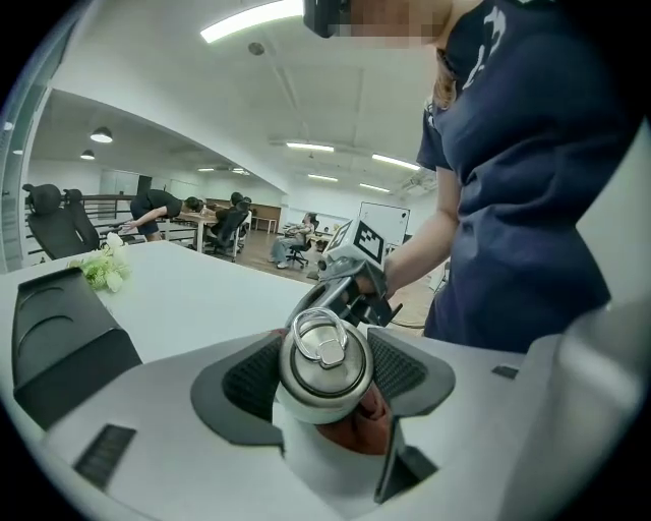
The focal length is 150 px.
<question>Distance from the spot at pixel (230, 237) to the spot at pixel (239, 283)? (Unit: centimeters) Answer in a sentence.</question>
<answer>The spot at pixel (239, 283) and the spot at pixel (230, 237) sit about 246.5 centimetres from each other.</answer>
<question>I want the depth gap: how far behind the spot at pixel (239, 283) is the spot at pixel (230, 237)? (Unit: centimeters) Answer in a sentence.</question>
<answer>Along the optical axis, the spot at pixel (230, 237) is offset behind the spot at pixel (239, 283) by 199.7 centimetres.</answer>
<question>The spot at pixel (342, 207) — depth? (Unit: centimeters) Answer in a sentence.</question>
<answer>The scene depth at the spot at pixel (342, 207) is 571.1 centimetres.</answer>
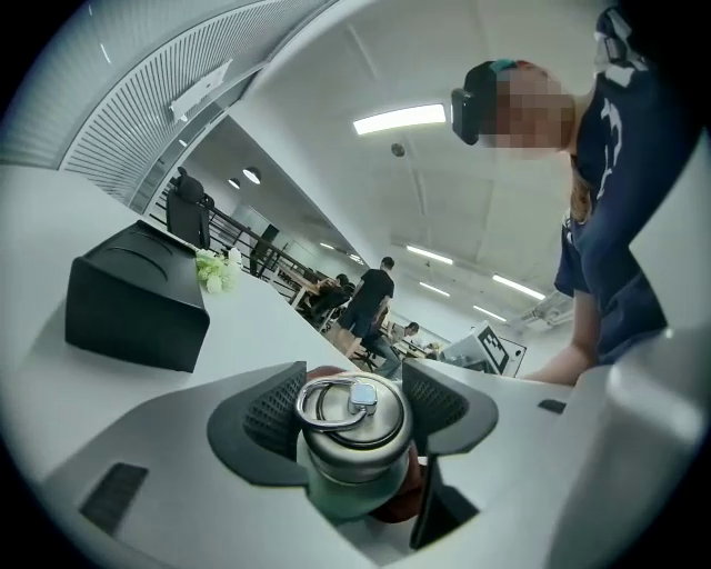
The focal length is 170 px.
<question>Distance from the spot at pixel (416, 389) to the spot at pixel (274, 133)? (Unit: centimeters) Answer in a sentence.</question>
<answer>The spot at pixel (274, 133) and the spot at pixel (416, 389) sit about 345.3 centimetres from each other.</answer>
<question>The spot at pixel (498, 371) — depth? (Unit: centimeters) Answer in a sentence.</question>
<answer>The scene depth at the spot at pixel (498, 371) is 12.7 centimetres.</answer>
